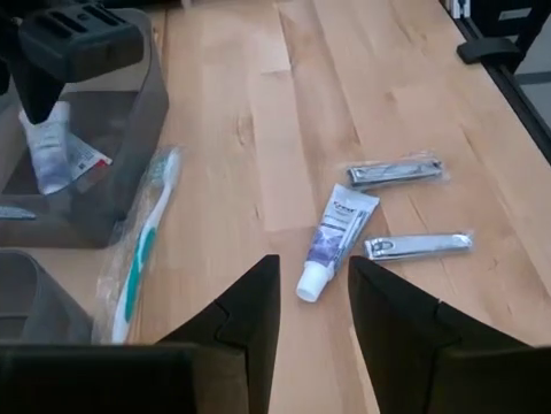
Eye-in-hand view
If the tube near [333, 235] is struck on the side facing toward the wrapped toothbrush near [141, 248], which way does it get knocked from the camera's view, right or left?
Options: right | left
right
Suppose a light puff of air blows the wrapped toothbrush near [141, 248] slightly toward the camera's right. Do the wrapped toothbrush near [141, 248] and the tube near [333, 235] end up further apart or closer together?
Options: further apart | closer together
closer together
